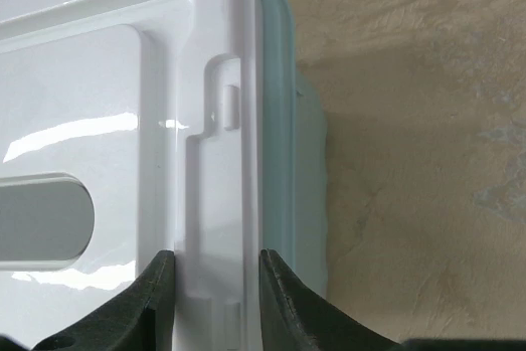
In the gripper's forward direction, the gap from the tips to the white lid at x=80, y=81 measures 7.0 centimeters.
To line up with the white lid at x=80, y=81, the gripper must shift left.
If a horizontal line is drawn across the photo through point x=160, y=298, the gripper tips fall above it.
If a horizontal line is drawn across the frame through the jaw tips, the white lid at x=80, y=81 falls above it.
